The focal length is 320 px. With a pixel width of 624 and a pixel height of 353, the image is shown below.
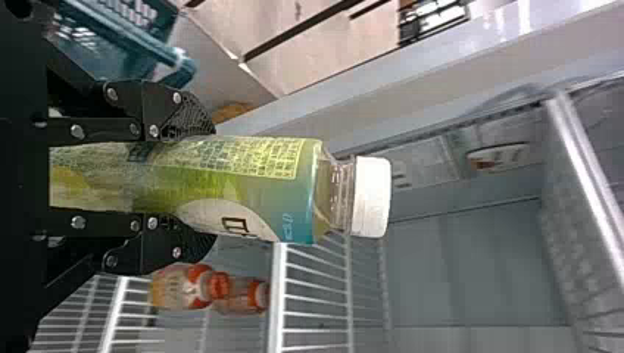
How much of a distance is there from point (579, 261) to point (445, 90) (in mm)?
241

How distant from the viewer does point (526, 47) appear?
0.251 metres

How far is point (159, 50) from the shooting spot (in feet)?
0.892

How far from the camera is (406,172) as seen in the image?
1.465ft

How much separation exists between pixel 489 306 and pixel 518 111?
35.5cm

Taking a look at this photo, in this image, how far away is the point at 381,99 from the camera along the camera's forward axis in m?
0.308

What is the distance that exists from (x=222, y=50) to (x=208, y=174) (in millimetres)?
1186

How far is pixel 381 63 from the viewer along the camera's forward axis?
0.302 metres

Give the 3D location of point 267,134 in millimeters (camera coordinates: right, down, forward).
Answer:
(-57, -47, 368)

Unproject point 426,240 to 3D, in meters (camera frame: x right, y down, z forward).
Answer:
(0.208, 0.125, 0.609)

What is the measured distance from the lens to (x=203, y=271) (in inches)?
18.37

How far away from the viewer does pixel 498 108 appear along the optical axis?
315 mm

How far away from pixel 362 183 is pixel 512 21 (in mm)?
214

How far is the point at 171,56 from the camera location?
0.279 metres

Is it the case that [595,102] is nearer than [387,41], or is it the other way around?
[595,102]

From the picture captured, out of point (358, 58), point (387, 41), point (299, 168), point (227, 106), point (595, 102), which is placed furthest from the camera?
point (387, 41)

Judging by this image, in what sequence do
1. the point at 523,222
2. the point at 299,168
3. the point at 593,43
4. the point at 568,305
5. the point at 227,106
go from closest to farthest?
the point at 299,168
the point at 593,43
the point at 568,305
the point at 523,222
the point at 227,106

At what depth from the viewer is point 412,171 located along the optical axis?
440 mm

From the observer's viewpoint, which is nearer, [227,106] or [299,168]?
[299,168]

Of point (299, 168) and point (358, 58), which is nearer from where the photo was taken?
point (299, 168)

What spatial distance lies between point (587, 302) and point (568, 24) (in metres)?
0.301

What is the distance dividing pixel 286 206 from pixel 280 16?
1754 mm

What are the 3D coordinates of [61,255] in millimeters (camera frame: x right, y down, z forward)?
(-89, 28, 110)
